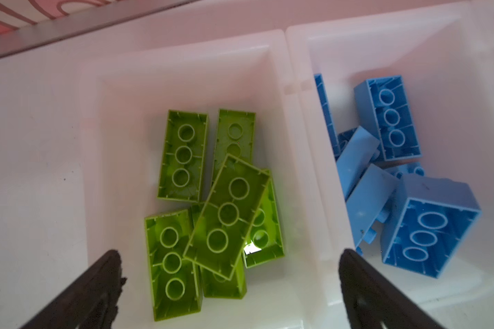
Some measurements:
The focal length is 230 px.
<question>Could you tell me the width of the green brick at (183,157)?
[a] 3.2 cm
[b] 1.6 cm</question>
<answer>[a] 3.2 cm</answer>
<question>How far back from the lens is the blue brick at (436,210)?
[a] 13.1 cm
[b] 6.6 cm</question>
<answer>[a] 13.1 cm</answer>
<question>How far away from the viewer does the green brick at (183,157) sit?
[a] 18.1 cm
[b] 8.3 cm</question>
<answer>[a] 18.1 cm</answer>
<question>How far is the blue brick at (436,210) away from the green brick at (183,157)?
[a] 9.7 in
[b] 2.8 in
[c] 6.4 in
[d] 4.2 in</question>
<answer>[c] 6.4 in</answer>
